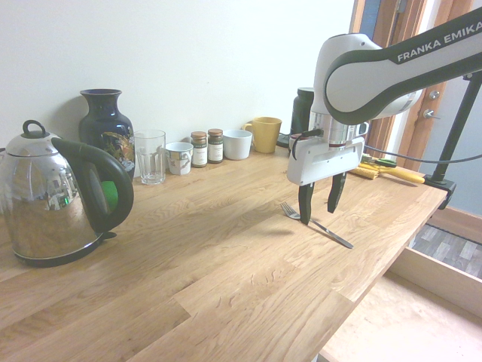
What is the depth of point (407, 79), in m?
0.350
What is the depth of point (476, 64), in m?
0.310
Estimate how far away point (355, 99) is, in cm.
39.0
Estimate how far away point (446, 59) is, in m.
0.324
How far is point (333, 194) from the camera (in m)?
0.647
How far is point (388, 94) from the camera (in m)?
0.370
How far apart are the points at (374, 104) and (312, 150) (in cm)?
15.7
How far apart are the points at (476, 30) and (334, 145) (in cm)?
27.1
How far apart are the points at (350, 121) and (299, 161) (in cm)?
12.5
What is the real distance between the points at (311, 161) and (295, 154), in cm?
3.4
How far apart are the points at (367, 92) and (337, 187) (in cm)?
28.8
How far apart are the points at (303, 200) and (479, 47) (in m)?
0.357
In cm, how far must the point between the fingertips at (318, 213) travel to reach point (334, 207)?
4.2
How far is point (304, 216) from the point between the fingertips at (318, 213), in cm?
4.9
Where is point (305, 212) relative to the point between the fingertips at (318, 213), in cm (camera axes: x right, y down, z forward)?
-3.8, -0.7, -3.8
